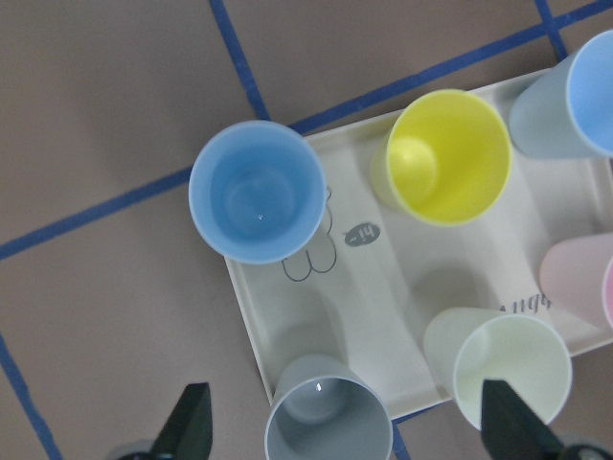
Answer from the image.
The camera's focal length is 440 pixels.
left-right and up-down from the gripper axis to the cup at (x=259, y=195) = 5.0 cm to the left; 6.5 cm up.
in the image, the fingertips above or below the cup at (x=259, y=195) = Below.
